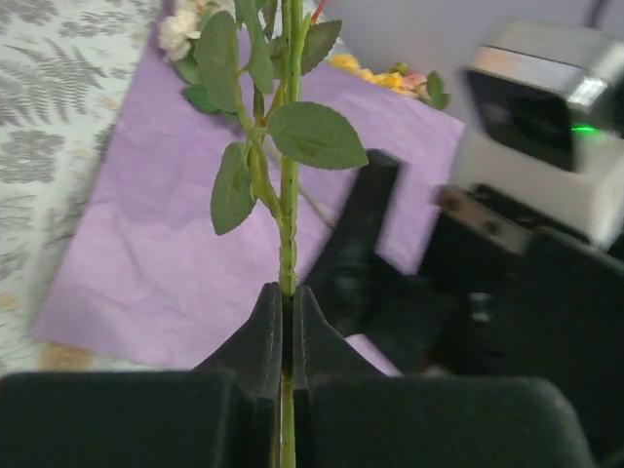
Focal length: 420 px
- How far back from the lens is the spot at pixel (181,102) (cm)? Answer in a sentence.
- The camera is separated from the spot at pixel (181,102) by 53.5 centimeters.
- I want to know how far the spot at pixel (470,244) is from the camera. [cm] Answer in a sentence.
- The z-distance from the camera to the spot at pixel (470,244) is 18.1 centimeters.
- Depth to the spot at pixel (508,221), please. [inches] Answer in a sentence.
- The spot at pixel (508,221) lies at roughly 6.4 inches from the camera.
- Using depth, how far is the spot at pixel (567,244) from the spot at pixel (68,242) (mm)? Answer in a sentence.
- The spot at pixel (68,242) lies at a distance from the spot at pixel (567,244) of about 399 millimeters.
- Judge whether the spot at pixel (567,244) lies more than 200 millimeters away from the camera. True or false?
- False
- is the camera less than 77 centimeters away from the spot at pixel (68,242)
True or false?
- True
